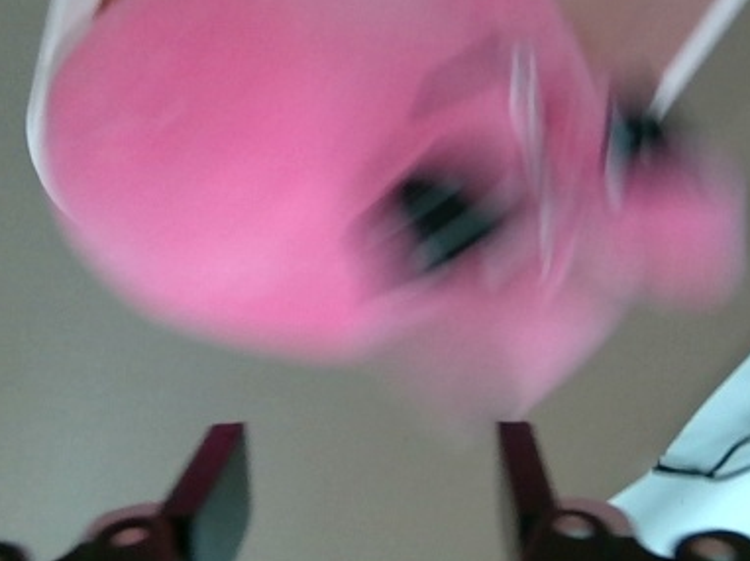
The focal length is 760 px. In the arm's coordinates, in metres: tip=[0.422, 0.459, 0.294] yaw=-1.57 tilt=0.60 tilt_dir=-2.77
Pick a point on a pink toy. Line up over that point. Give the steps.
Pink toy: at (326, 130)
Spot straight below the gripper: (303, 170)
Error right in the picture ~ 0.010 m
Error up in the picture ~ 0.011 m
Picture right, in the arm's axes = (cos(yaw), sin(yaw)) = (cos(-1.57), sin(-1.57)) = (0.001, -1.000)
Picture up, in the arm's axes = (-sin(yaw), cos(yaw)) = (1.000, 0.001)
Move = error right * picture right + error up * picture up = 0.010 * (0.001, -1.000) + 0.011 * (1.000, 0.001) = (0.011, -0.010) m
Target = tip + move = (0.422, 0.459) + (0.011, -0.010) = (0.433, 0.449) m
Distance to move = sqrt(0.011**2 + (-0.010)**2) = 0.015 m
Lined up already (within 0.02 m)? 0.015 < 0.02, so yes
